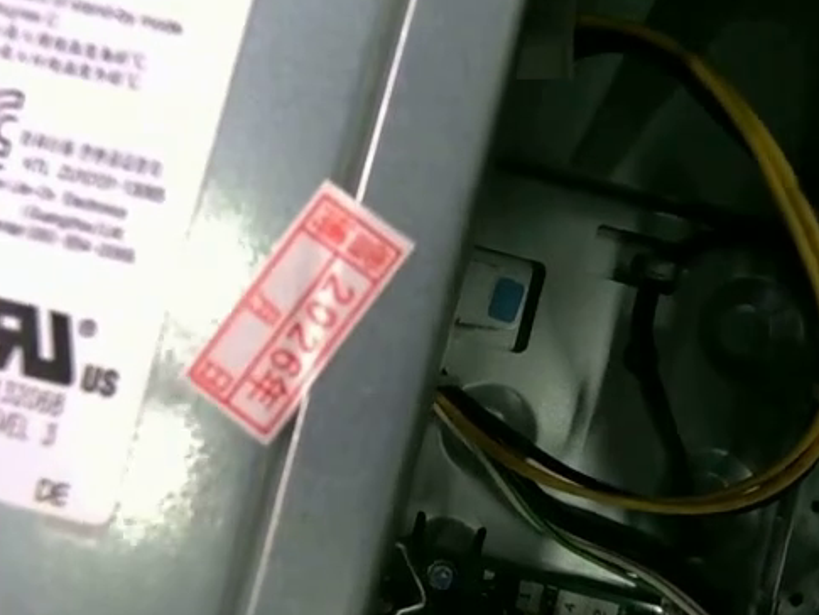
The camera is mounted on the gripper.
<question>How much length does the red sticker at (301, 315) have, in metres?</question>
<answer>0.015 metres.</answer>
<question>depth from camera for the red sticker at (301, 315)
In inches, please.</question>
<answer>1.6 inches.</answer>
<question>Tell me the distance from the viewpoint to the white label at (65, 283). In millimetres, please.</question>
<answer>41 millimetres.</answer>
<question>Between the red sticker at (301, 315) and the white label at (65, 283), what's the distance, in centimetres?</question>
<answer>1.5 centimetres.</answer>
